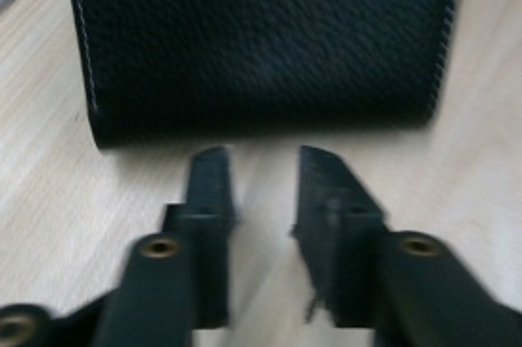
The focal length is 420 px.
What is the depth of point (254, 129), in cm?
12.5
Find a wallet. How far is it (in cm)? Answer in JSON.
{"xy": [261, 25], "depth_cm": 11.5}
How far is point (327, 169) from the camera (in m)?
0.088
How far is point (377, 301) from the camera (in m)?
0.073
